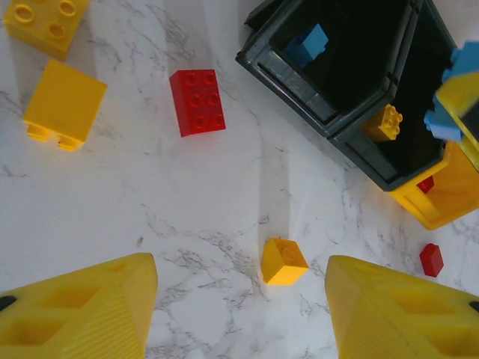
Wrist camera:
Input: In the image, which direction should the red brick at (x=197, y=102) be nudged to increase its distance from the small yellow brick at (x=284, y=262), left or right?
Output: left
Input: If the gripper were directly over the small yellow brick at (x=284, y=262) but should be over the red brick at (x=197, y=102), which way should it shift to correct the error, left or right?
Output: left
